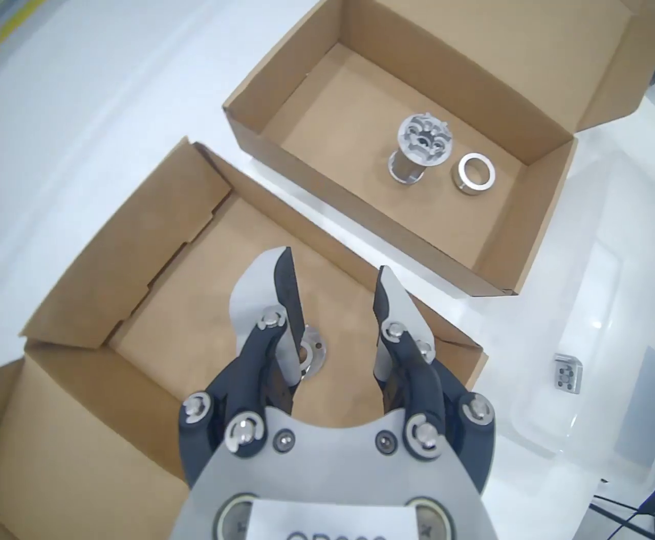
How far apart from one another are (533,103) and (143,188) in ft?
1.328

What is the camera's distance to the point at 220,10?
1.054 feet

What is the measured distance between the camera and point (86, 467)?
0.177m

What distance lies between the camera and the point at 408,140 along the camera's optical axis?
0.237 m

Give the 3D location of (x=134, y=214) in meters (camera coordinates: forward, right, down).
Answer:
(0.198, -0.158, -0.047)

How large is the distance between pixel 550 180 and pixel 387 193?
0.176m

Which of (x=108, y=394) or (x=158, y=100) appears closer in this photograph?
(x=108, y=394)

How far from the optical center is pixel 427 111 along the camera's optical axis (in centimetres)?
31.2

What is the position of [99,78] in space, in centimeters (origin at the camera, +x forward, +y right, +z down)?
(29.9, -30.5, -26.1)

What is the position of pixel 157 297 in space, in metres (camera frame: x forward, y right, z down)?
(0.250, -0.174, 0.028)

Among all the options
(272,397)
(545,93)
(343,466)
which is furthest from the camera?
(545,93)

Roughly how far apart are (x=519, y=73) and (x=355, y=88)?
7.38 inches

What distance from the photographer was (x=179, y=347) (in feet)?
0.801

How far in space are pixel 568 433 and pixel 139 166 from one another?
24.58 inches

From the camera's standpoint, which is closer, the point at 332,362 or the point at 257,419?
the point at 257,419

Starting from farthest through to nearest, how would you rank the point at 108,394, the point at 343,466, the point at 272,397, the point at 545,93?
the point at 545,93
the point at 108,394
the point at 272,397
the point at 343,466

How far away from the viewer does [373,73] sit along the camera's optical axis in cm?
31.1

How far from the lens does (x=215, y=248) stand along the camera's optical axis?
262 millimetres

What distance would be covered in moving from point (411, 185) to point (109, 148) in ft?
1.242

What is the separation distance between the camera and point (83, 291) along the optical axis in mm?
193

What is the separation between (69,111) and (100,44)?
0.116 meters

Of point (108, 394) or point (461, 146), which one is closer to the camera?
point (108, 394)

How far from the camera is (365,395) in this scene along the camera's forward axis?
25.7 centimetres
